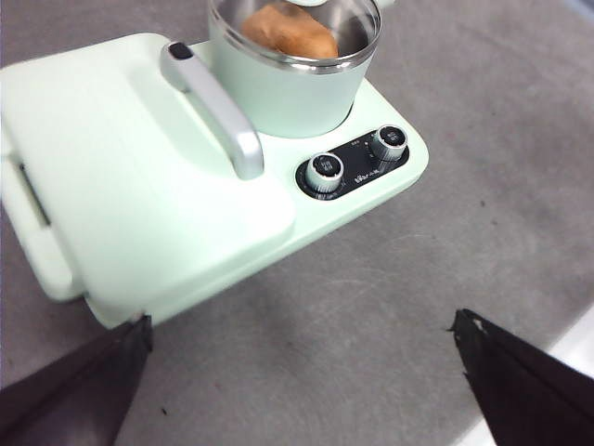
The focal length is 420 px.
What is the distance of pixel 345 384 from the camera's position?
0.363 meters

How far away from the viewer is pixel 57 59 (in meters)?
0.370

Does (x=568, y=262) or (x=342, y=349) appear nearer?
(x=342, y=349)

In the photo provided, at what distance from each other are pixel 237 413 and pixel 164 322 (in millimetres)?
96

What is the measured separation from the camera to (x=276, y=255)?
0.357 meters

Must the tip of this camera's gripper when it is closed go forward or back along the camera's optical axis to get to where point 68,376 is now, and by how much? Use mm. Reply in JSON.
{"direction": "back", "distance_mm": 36}

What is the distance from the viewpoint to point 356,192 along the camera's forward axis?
39.8 centimetres

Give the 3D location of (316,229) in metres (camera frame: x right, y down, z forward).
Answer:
(0.011, 0.005, 0.372)

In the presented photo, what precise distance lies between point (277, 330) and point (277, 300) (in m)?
0.028

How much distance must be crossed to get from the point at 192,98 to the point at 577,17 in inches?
30.47

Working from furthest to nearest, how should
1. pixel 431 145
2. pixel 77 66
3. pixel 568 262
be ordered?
1. pixel 431 145
2. pixel 568 262
3. pixel 77 66

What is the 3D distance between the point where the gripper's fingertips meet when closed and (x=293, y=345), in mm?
261

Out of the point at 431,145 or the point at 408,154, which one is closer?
the point at 408,154

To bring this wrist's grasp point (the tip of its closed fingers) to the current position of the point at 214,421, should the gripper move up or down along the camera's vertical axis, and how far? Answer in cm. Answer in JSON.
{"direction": "down", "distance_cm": 12.4}

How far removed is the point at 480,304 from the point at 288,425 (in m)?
0.226

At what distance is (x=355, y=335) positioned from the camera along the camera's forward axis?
38.7cm

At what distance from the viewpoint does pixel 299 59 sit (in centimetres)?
34.3

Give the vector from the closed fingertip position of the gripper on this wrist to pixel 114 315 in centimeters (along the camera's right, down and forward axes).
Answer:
(-12.8, 3.2, 16.2)

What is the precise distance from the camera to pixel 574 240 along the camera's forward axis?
1.629 ft

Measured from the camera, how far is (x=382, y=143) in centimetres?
41.5

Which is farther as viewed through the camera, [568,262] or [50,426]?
[568,262]

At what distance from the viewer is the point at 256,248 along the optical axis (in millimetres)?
325

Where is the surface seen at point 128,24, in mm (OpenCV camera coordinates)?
(-224, -254, 542)

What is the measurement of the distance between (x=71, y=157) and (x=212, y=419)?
9.02 inches

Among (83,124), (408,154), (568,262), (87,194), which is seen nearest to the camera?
(87,194)

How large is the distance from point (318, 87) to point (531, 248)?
0.305 meters

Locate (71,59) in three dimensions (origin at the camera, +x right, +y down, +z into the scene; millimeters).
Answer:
(-204, -145, 373)
